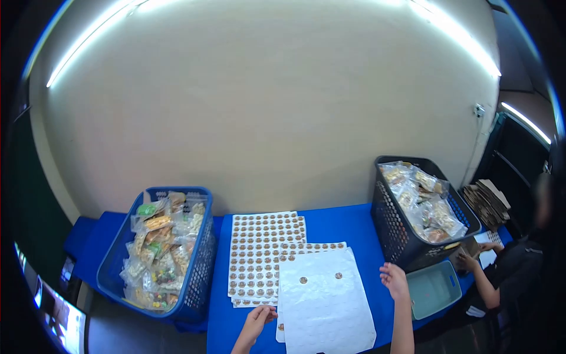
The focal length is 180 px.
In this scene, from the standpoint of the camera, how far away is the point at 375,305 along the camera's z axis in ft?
1.80

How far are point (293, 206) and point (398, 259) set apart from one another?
2.032ft

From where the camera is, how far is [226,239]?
0.84 m

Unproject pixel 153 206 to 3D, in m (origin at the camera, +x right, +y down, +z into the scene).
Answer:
(-0.580, 0.116, 0.631)

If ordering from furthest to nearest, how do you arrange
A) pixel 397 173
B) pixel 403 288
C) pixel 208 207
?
pixel 397 173, pixel 208 207, pixel 403 288

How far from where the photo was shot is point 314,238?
0.86m

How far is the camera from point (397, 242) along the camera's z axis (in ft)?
1.94

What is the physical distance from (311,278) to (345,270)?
0.16 meters

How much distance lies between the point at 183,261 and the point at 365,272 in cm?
78.6

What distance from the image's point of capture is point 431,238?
0.53 meters

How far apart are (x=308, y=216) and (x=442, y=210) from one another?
28.40 inches

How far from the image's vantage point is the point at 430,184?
2.301 ft

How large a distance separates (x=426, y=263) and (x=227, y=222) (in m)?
1.00

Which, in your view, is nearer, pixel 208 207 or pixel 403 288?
pixel 403 288

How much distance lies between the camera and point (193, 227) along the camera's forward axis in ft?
2.16

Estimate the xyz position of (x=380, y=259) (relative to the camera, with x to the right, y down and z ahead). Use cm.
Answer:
(47.9, 40.5, 76.4)

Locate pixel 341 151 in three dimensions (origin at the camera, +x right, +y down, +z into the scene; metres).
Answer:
(0.263, -0.135, 0.835)

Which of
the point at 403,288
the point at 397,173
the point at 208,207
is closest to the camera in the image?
the point at 403,288

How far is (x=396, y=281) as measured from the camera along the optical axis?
14.54 inches

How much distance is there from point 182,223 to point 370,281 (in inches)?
33.39

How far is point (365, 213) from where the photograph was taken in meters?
0.98

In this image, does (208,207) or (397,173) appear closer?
(208,207)
